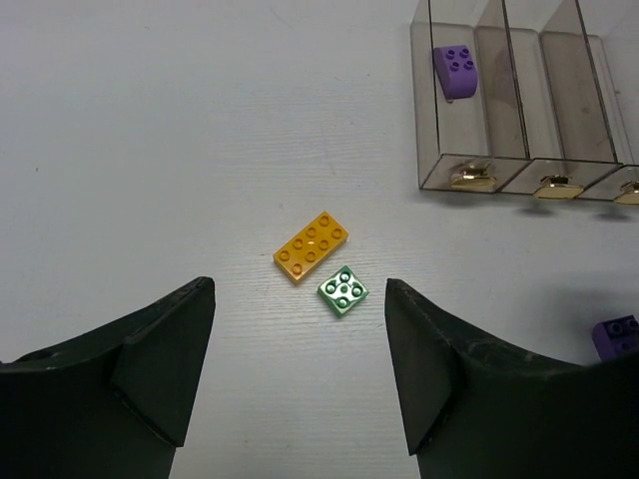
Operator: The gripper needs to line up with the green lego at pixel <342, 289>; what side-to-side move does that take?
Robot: right: 3.1 centimeters
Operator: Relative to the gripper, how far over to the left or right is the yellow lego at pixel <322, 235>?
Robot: right: 1.4 centimeters
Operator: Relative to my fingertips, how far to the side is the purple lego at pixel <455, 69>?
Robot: right: 15.5 centimeters
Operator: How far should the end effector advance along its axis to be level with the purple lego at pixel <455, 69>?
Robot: 32.3 centimeters
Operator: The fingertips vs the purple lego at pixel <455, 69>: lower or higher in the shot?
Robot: lower
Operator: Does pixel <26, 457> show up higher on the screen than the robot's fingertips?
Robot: no
